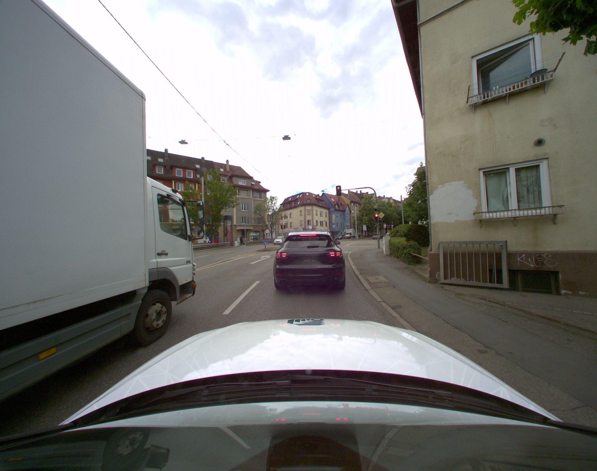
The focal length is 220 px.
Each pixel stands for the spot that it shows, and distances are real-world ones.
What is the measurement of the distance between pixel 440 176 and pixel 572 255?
10.4ft

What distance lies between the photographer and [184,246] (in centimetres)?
430

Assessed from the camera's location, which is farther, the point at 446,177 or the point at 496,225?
the point at 446,177

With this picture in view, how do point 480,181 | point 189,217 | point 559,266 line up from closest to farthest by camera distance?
point 189,217 → point 559,266 → point 480,181

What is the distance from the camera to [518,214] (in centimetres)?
532

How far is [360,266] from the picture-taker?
932cm

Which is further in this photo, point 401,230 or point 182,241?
point 401,230

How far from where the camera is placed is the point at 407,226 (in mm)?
15716

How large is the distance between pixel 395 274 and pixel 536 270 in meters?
3.26

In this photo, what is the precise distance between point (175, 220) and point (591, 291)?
840 cm

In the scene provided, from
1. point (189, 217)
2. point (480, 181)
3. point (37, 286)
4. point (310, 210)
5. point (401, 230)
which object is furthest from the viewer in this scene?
point (310, 210)

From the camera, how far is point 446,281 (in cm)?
596

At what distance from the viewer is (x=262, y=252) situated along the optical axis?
65.1 feet

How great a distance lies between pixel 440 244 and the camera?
6080mm

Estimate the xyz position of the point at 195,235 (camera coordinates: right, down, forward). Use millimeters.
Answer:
(-1964, 28, 4095)

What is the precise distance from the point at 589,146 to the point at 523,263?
2719 millimetres

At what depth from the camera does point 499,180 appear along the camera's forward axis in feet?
18.7

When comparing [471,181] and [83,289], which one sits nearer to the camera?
[83,289]

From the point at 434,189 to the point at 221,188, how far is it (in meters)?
29.6

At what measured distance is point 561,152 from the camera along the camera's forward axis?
4.96 metres

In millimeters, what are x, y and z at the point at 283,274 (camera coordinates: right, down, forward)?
(-494, 1025, 5687)

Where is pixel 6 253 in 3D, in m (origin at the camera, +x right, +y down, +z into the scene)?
(-2.03, 0.13, 1.53)

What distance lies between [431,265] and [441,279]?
446mm
